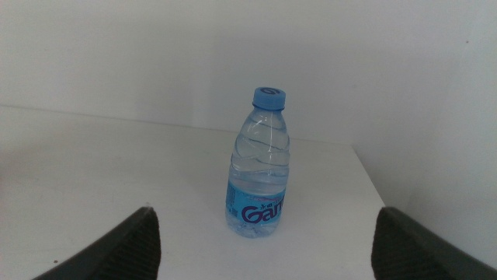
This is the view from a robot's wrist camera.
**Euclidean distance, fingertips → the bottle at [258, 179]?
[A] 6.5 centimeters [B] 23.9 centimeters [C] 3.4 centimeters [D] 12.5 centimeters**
[B] 23.9 centimeters

